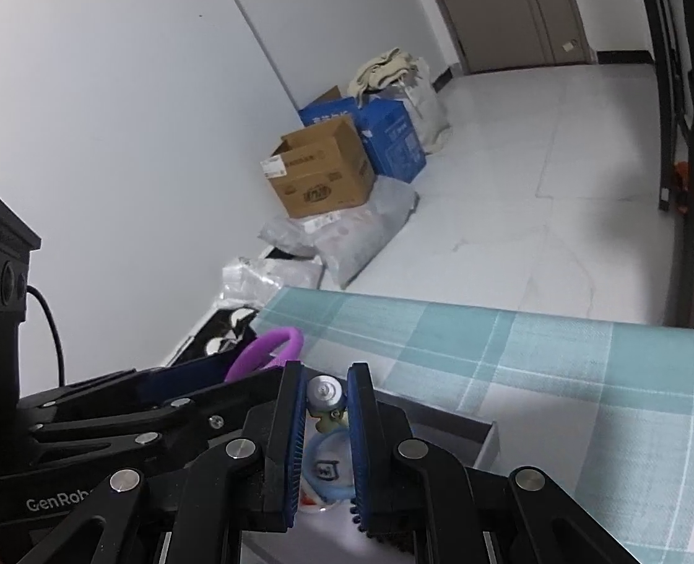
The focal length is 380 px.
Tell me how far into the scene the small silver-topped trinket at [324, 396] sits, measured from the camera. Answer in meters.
0.117 meters.

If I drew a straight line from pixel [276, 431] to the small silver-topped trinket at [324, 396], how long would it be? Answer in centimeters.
3.6 centimeters.

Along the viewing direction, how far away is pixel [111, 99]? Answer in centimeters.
75.1 centimeters.

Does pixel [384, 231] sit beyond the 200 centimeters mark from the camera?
No.

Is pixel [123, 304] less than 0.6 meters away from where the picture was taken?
No.

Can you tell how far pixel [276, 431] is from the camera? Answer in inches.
3.2 inches.

